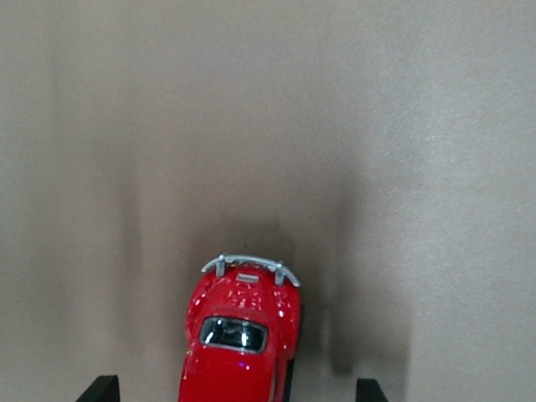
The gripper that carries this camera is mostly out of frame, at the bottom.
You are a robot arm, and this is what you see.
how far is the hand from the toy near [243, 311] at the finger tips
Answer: 1.5 in
